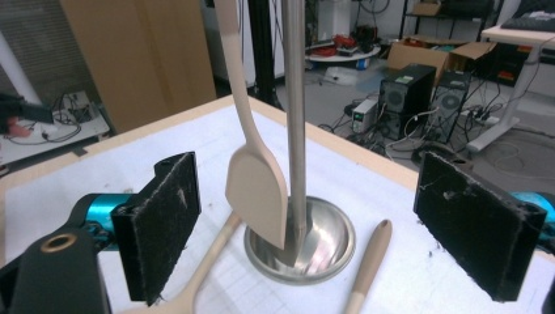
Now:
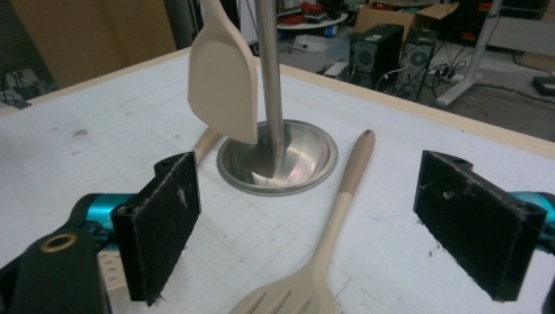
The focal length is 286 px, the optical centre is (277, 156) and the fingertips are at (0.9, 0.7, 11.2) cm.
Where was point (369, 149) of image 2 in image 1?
[386, 243]
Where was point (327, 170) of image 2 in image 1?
[344, 261]
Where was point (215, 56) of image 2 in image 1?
[248, 169]
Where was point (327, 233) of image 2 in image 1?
out of view
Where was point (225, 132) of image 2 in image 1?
[255, 228]
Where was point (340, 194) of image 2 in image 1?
[354, 294]
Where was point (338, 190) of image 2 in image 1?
[352, 287]
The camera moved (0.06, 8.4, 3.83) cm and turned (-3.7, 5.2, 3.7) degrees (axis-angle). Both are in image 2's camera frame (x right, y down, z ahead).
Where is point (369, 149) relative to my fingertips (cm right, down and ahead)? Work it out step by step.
Match in image 1: (386, 243)
Lens distortion: small
With the camera's turn undone = (386, 243) rotated by (3.7, -5.2, -3.7) degrees = (360, 215)
Shift in y = 215 − 149 = 66 px
Pixels from centre = 215 − 156 = 59 px
Depth = (focal length × move down − pixels from centre × move ahead) / shift = (286 × 8.4 − 59 × 3.83) / 66 = (2402.4 − 225.97) / 66 = 2176.43 / 66 = 33.0 cm
Right of the camera = (x − centre x) × depth / focal length = (369 − 277) × 33.0 / 286 = 10.6 cm
Down from the camera = (y − centre y) × depth / focal length = (149 − 156) × 33.0 / 286 = -0.8 cm
From the fingertips = (right, down, depth) − fingertips = (10.6, -0.8, 33.0) − (0.9, 0.7, 11.2) = (9.7, -1.5, 21.8) cm
Would closing now pinch that exact spot? no
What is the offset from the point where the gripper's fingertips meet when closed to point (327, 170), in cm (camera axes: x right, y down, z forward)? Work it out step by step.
Match in image 1: (344, 261)
Lens distortion: small
With the camera's turn undone = (344, 261) rotated by (3.7, -5.2, -3.7) degrees = (322, 235)
Shift in y = 235 − 170 = 65 px
Pixels from centre = 235 − 156 = 79 px
Depth = (focal length × move down − pixels from centre × move ahead) / shift = (286 × 8.4 − 79 × 3.83) / 65 = (2402.4 − 302.57) / 65 = 2099.83 / 65 = 32.3 cm
Right of the camera = (x − centre x) × depth / focal length = (327 − 277) × 32.3 / 286 = 5.6 cm
Down from the camera = (y − centre y) × depth / focal length = (170 − 156) × 32.3 / 286 = 1.6 cm
From the fingertips = (right, down, depth) − fingertips = (5.6, 1.6, 32.3) − (0.9, 0.7, 11.2) = (4.7, 0.9, 21.1) cm
Would closing now pinch that exact spot? no
